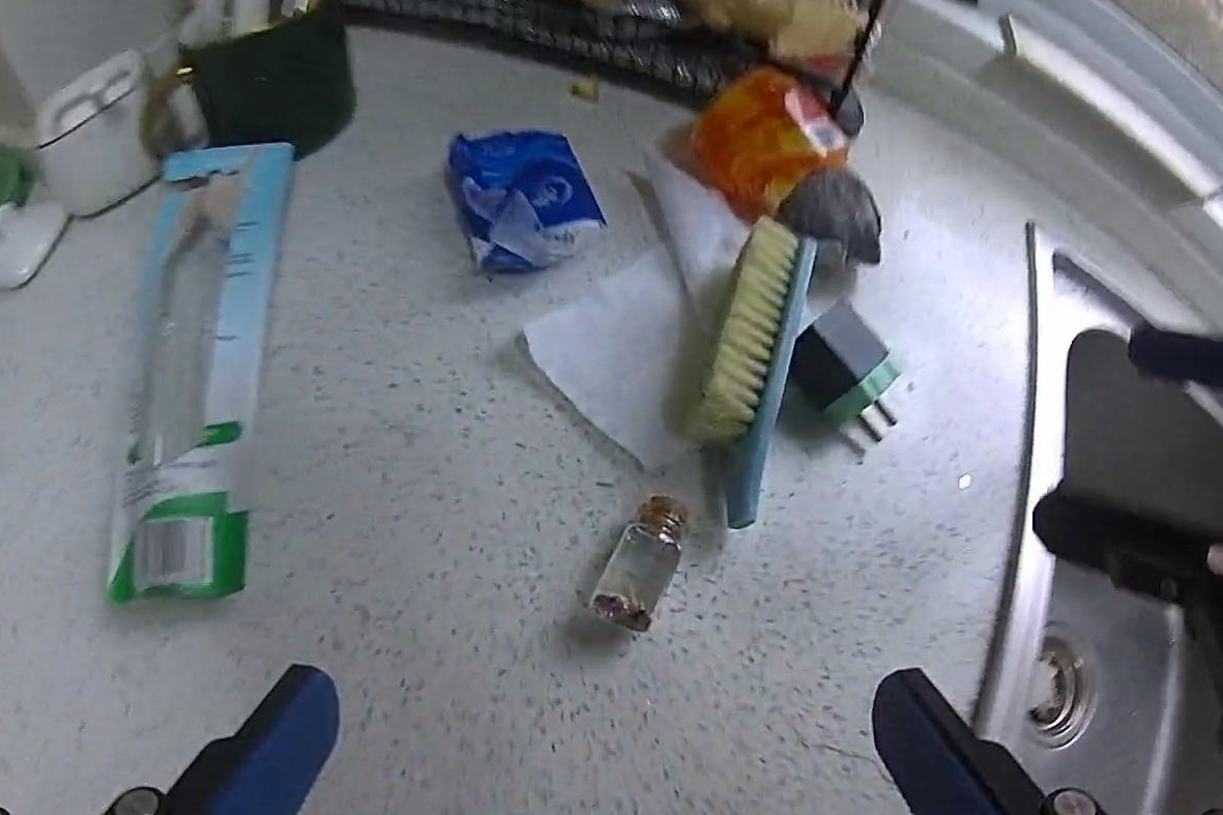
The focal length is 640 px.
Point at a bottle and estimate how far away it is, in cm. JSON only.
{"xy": [645, 557], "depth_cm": 19.6}
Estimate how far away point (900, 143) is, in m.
0.321
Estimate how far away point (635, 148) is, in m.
0.286
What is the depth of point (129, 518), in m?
0.179
